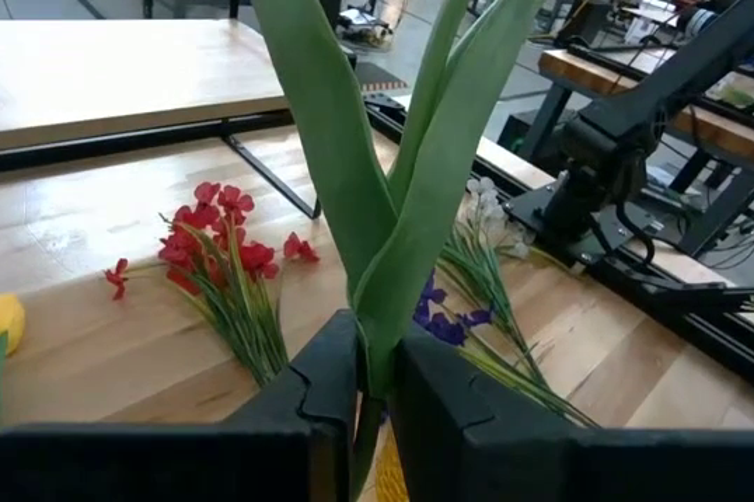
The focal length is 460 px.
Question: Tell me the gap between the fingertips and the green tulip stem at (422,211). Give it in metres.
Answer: 0.032 metres.

